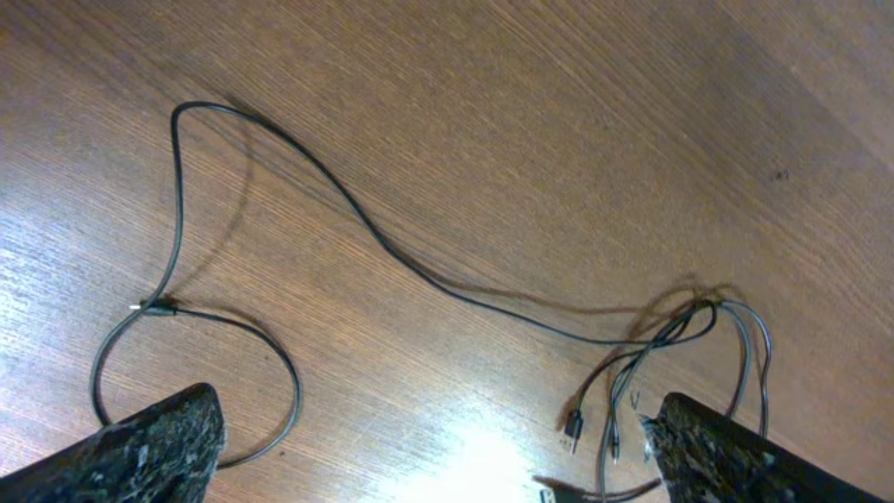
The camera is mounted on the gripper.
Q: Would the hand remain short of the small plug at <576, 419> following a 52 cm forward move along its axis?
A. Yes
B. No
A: B.
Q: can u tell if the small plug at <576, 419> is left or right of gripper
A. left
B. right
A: B.
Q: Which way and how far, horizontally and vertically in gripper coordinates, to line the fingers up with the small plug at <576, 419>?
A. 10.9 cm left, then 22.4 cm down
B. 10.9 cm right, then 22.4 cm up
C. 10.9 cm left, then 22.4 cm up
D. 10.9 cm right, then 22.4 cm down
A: D.
